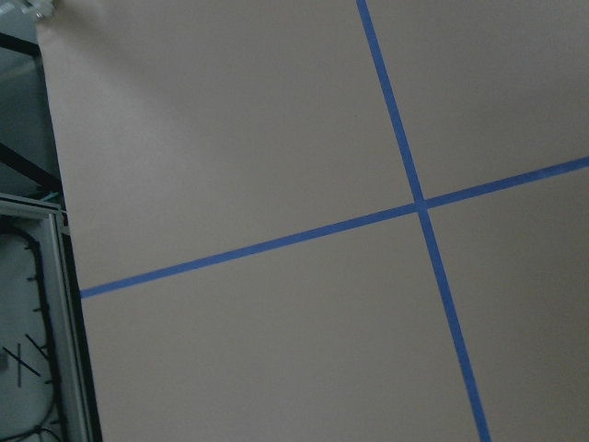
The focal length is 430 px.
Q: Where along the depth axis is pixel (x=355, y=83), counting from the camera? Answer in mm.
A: Roughly 477 millimetres.
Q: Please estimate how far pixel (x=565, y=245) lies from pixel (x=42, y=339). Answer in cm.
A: Roughly 77.1 centimetres.
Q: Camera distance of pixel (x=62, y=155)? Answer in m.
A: Roughly 0.561 metres.
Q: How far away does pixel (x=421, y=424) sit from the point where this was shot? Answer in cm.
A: Roughly 42.3 centimetres.
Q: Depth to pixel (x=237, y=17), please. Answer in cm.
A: Roughly 52.1 centimetres.
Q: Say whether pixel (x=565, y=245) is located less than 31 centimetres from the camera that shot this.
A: No.
